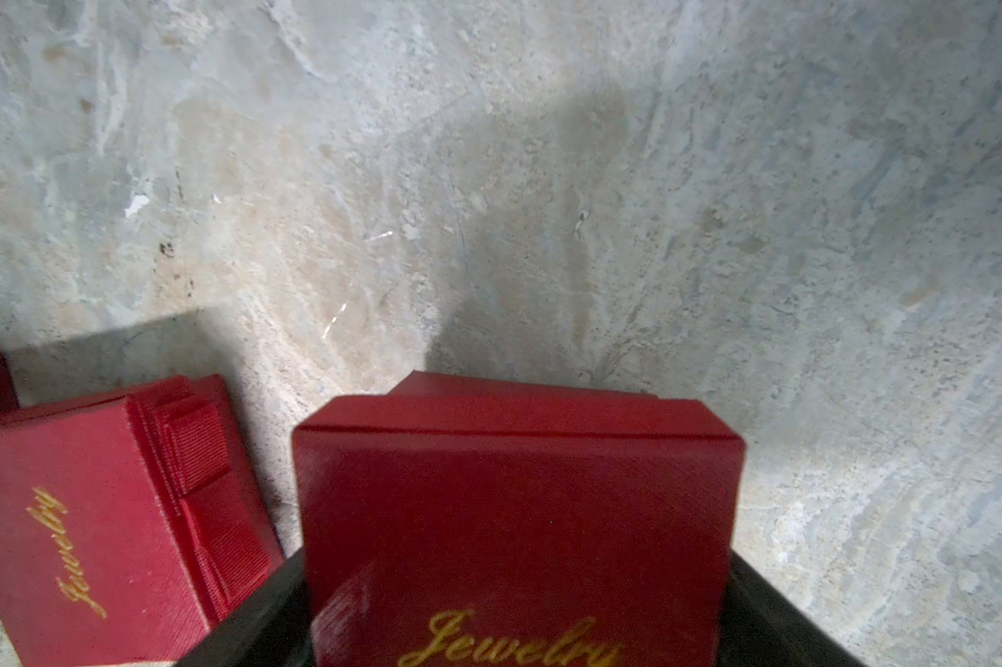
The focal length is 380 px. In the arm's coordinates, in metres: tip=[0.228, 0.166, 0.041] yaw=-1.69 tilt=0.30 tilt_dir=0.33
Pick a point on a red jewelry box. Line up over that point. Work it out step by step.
Red jewelry box: pixel (116, 527)
Where the gripper would land: (521, 466)
Gap right in the image ≈ -0.121 m
Gap up in the image ≈ -0.010 m
Image right, in the arm's axes = (cos(yaw), sin(yaw)) = (cos(-1.69), sin(-1.69)) = (-0.119, -0.993)
Image up, in the arm's axes = (-sin(yaw), cos(yaw)) = (0.993, -0.119)
Move = gap right × image right + gap up × image up = -0.121 × (-0.119, -0.993) + (-0.010) × (0.993, -0.119) = (0.004, 0.121) m
Goal = tip + move = (0.228, 0.166) + (0.004, 0.121) = (0.232, 0.287) m
Length of the move = √(0.004² + 0.121²) = 0.121 m
Lined up to begin with (within 0.02 m)? 0.121 ≥ 0.02, so no
